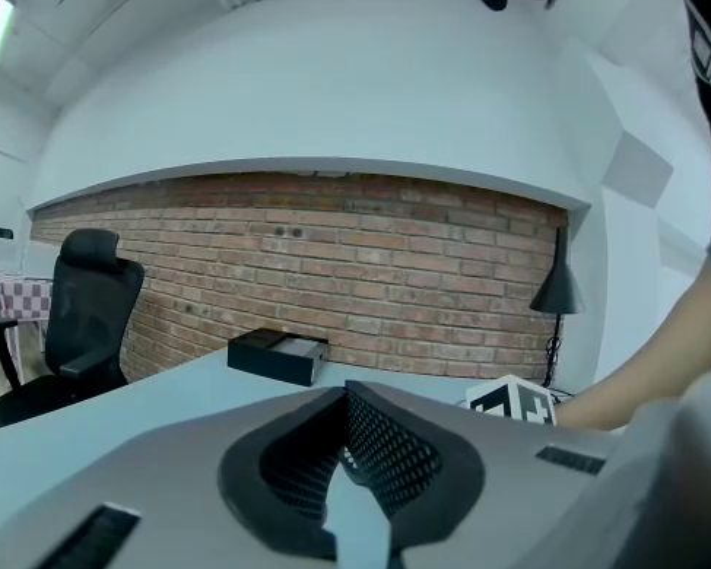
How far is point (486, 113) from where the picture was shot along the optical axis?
57.2 cm

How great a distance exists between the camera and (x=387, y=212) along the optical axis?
2.385 feet

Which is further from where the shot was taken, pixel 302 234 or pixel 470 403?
pixel 302 234

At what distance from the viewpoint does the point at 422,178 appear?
0.717 m

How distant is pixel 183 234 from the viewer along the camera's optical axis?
2.597 ft

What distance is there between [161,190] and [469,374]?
61.86 inches

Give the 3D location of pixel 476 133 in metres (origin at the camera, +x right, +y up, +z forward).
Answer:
(0.399, 0.485, 0.575)

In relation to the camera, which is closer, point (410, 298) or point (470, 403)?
point (470, 403)

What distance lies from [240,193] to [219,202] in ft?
0.338

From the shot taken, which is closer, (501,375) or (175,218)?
(501,375)

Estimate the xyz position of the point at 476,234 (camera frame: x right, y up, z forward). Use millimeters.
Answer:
(422, 172, 701)

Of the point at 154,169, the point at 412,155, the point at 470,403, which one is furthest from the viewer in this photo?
the point at 154,169

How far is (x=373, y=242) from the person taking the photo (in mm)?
729

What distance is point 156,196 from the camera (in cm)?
81.3

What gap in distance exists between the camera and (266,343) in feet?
1.891

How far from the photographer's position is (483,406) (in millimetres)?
180

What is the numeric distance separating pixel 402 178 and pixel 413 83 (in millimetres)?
355

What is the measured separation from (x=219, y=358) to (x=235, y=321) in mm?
203

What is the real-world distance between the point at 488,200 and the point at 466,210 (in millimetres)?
100

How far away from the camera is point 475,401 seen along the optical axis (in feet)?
0.635

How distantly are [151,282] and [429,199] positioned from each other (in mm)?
1266

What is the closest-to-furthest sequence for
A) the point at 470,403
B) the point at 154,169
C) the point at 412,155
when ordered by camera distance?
the point at 470,403
the point at 412,155
the point at 154,169

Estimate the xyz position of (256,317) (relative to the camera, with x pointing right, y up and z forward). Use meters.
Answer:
(-0.363, -0.123, 0.755)
